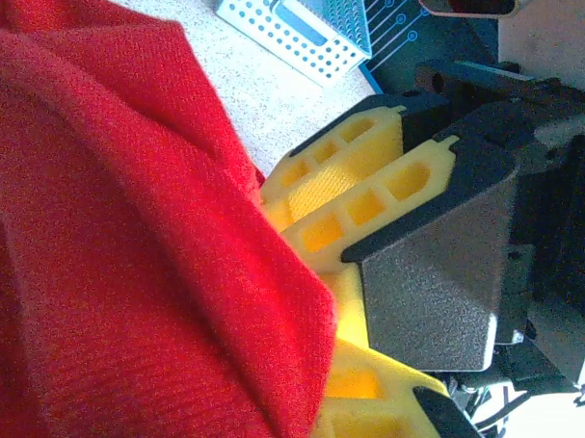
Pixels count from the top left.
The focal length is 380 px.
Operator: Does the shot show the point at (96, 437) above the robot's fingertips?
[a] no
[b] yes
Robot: a
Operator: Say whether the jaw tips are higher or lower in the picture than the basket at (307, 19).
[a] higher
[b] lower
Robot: b
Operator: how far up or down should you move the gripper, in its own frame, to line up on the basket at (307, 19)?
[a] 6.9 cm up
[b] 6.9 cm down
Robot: a
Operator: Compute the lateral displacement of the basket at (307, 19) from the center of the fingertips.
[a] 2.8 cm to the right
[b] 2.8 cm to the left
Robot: a
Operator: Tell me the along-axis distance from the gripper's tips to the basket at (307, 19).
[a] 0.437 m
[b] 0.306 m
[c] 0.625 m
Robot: a
